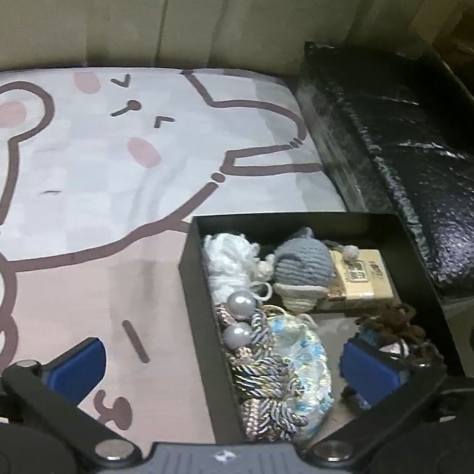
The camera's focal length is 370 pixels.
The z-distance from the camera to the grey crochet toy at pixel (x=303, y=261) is 278 millimeters.
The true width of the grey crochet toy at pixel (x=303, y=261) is 53 millimeters.
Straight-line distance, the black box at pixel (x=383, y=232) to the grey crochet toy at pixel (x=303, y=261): 118 millimeters.
